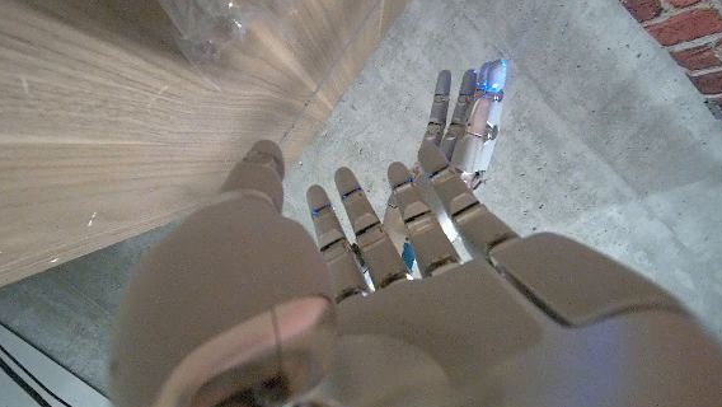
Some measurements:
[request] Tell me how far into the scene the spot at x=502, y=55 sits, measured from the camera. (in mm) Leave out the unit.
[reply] 686
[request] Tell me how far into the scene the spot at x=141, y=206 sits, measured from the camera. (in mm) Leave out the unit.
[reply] 238
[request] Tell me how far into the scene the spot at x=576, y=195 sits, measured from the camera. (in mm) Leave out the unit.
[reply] 733
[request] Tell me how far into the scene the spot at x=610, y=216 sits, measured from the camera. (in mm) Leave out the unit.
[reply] 740
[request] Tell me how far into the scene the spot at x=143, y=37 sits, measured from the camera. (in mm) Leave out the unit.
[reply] 144
